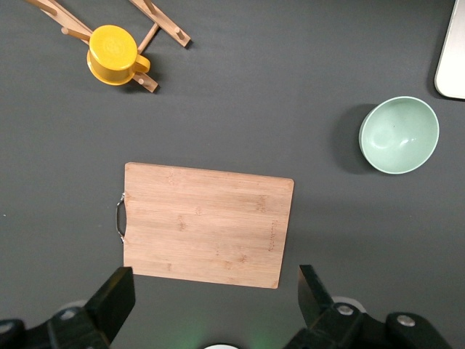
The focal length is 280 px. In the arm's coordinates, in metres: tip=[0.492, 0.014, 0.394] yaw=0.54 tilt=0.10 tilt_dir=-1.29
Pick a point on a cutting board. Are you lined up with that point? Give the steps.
Cutting board: pixel (207, 225)
Where the gripper would land: (234, 171)
Gap right in the picture ≈ -0.058 m
Gap up in the picture ≈ -0.109 m
Picture right, in the arm's axes = (cos(yaw), sin(yaw)) = (cos(0.54), sin(0.54)) = (0.858, 0.514)
Picture up, in the arm's axes = (-sin(yaw), cos(yaw)) = (-0.514, 0.858)
Move = gap right × picture right + gap up × picture up = -0.058 × (0.858, 0.514) + (-0.109) × (-0.514, 0.858) = (0.006, -0.123) m
Target = tip + move = (0.492, 0.014) + (0.006, -0.123) = (0.498, -0.109) m
Length of the move = √(0.006² + (-0.123)²) = 0.123 m
Lined up (within 0.02 m)? 0.123 ≥ 0.02, so no
